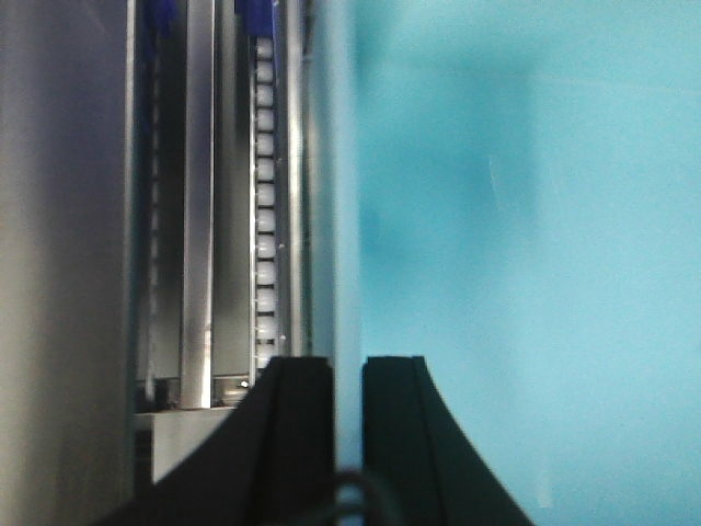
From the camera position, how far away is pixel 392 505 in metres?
0.07

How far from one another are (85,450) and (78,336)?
0.04 meters

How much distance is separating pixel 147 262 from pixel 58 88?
80 mm

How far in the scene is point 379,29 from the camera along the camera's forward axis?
0.681ft

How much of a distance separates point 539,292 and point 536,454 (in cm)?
6.1

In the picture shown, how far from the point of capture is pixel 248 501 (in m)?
0.07

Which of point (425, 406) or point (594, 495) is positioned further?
point (594, 495)

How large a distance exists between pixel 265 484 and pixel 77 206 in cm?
17.8

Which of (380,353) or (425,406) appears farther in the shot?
(380,353)

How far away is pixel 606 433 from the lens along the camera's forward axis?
0.662ft

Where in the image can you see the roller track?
(263, 218)

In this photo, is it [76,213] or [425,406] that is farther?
[76,213]

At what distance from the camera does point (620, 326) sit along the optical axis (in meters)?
0.21

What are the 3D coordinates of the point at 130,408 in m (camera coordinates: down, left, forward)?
(0.067, 0.082, 0.217)

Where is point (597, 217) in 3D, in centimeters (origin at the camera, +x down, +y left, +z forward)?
(-0.8, -10.0, 20.9)

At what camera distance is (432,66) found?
0.706 ft

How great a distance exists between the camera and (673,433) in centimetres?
20.4

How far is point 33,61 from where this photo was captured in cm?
22.3
